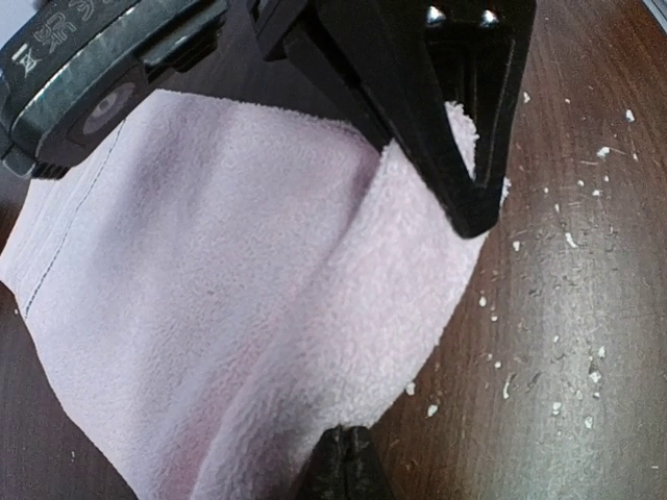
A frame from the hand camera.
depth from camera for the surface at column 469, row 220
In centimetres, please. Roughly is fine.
10 cm
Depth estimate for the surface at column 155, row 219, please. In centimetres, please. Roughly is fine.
14 cm
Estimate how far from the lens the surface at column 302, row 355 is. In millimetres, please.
94 mm
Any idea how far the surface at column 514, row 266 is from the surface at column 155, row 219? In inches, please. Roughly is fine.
6 in
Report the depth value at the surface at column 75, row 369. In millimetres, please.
118 mm
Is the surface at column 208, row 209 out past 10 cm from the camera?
Yes
